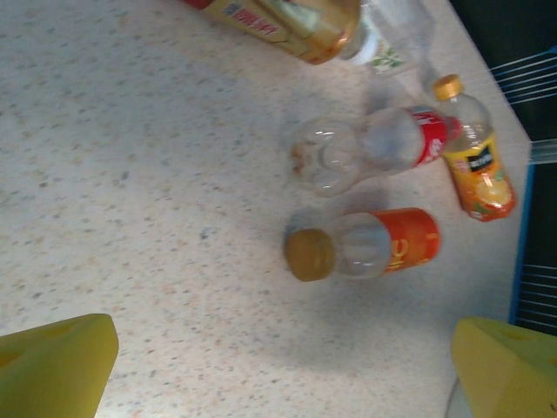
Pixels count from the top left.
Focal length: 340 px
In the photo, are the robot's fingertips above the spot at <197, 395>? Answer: Yes.
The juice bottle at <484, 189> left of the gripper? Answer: no
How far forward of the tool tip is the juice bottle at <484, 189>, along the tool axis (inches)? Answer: 13.2 in or so.
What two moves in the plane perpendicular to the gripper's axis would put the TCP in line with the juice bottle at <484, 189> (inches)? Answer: Move the gripper 10.2 in to the right and 4.0 in down.
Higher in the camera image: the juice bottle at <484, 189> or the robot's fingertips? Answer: In the camera image, the juice bottle at <484, 189> appears higher than the robot's fingertips.
